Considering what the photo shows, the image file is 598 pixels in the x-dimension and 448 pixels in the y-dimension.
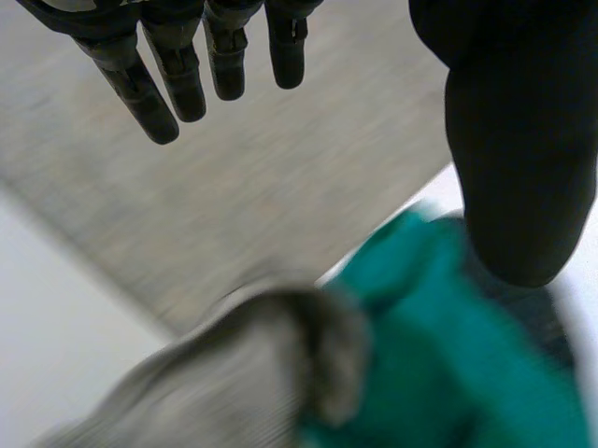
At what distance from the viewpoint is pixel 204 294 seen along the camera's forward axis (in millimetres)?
613

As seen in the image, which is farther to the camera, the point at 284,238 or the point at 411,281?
the point at 284,238

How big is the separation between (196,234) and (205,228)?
17mm

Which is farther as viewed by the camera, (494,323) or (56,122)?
(56,122)

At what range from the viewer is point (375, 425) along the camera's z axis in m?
0.22

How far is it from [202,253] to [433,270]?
0.41 metres

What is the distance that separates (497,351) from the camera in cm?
22.5

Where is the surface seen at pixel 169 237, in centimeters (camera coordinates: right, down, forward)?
(-20.7, 1.7, 58.1)

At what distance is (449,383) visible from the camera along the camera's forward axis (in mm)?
222

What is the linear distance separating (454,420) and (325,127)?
0.46 meters

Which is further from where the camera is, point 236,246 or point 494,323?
point 236,246

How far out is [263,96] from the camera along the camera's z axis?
553 mm

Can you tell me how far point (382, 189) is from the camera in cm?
63.3

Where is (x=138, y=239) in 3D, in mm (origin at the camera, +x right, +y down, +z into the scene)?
(-253, 19, 573)

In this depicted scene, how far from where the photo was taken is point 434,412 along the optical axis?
8.44 inches

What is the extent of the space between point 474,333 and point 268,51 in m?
0.47

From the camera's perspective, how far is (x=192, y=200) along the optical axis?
0.57 metres

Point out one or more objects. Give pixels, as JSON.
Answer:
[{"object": "grey garment", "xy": [214, 383]}]
